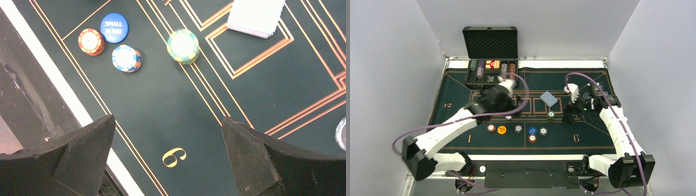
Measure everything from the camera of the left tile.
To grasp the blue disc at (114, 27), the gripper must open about 5 centimeters.
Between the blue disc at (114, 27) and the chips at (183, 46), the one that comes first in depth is the chips.
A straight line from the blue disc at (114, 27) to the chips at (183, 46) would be 14 centimeters long.
